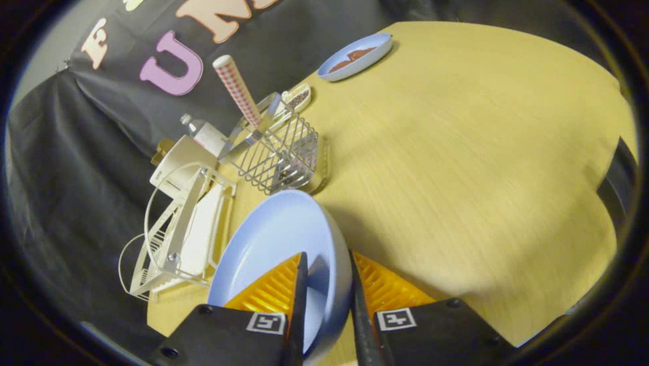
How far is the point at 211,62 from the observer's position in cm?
63.3

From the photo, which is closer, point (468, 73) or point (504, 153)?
point (504, 153)

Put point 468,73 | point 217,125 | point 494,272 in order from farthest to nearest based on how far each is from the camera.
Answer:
point 217,125, point 468,73, point 494,272

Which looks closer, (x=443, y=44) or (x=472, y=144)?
(x=472, y=144)

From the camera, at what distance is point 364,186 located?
213 millimetres

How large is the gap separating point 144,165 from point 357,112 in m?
1.082

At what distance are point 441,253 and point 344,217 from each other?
3.95 inches

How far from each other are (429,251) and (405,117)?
6.95 inches

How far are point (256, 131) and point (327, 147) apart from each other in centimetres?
13.5

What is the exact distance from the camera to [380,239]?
6.60 inches

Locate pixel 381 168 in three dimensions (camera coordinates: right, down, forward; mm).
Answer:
(57, -17, 214)

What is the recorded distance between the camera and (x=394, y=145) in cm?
22.1

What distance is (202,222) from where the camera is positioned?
39.9cm

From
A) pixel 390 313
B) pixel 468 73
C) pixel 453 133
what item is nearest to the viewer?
pixel 390 313

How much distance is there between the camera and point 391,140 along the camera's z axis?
22.7 centimetres

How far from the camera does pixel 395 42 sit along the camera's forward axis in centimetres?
39.9

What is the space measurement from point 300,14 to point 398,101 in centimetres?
62.3

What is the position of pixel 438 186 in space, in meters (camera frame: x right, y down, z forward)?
(0.094, 0.005, 0.162)

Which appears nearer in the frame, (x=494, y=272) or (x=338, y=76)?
(x=494, y=272)

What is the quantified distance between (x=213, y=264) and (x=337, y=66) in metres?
0.538

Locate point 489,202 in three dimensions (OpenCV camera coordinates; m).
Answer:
(0.120, 0.019, 0.125)

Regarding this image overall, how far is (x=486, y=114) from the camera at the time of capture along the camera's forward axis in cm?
16.4

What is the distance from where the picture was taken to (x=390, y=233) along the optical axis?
16.6 centimetres
